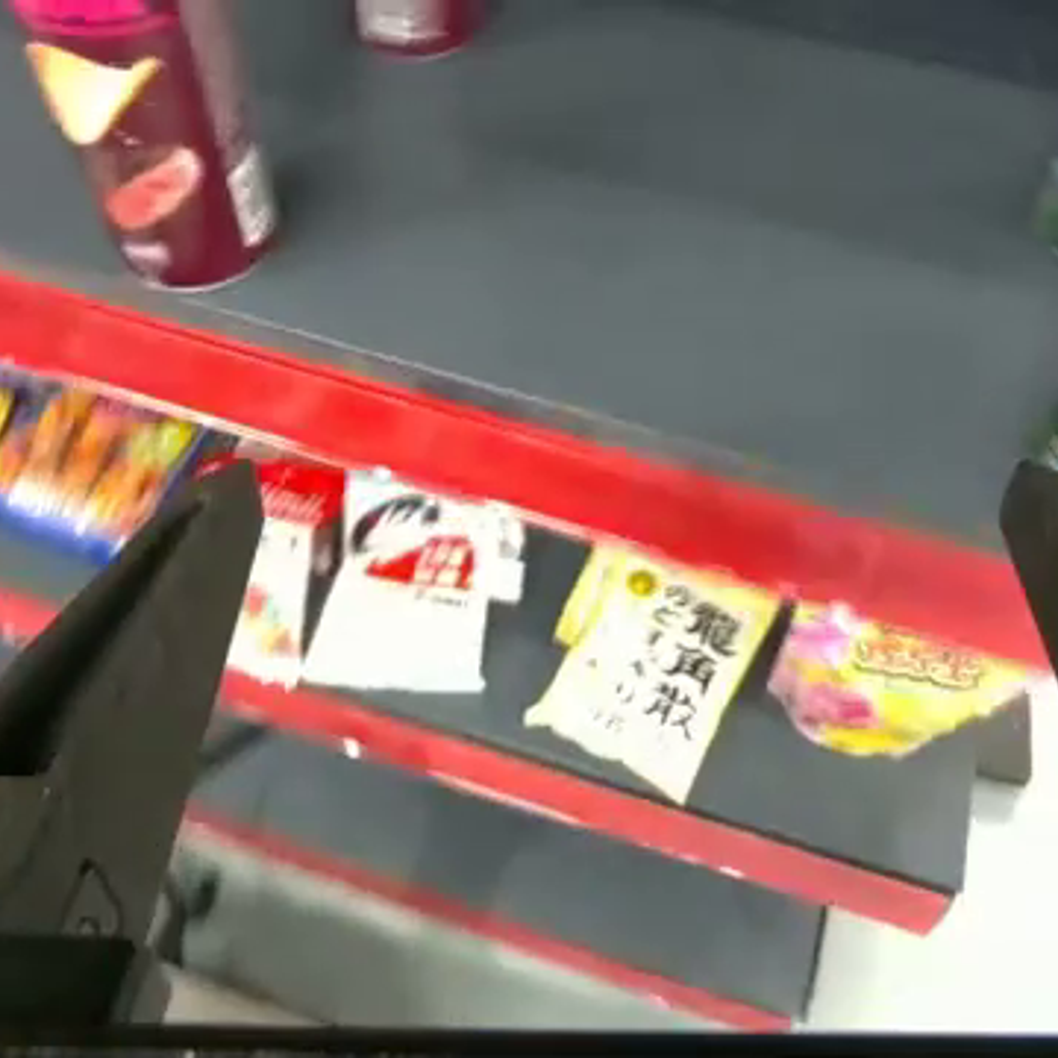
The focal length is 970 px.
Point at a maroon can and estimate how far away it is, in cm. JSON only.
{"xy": [133, 57], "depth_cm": 30.5}
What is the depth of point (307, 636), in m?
0.766
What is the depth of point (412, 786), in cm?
114.3
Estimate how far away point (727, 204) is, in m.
0.439
